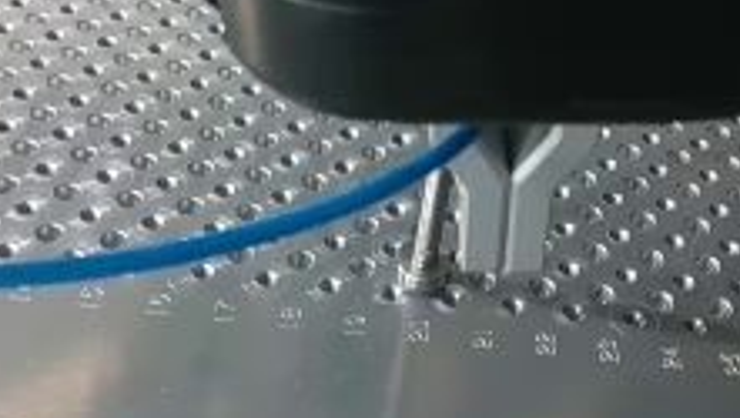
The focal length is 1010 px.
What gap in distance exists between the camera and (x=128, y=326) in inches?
12.01

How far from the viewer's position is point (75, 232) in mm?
332

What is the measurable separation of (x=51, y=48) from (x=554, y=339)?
22.7 centimetres

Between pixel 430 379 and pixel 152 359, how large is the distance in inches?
3.17

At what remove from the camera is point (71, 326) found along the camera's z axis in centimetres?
30.3

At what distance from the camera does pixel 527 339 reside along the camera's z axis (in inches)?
12.43

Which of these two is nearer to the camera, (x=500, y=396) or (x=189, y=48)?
(x=500, y=396)

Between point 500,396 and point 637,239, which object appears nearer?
point 500,396

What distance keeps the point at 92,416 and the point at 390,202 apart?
12.6 centimetres

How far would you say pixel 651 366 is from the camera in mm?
312

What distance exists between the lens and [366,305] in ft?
1.049

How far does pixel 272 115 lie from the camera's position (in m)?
0.387

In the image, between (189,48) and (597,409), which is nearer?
(597,409)

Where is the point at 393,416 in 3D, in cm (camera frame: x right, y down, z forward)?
(0.7, 5.9, 28.9)

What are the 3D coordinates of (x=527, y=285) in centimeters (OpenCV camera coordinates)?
(5.2, 2.5, 33.3)

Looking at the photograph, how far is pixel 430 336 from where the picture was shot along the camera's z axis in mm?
313

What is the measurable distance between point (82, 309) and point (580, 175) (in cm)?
18.5
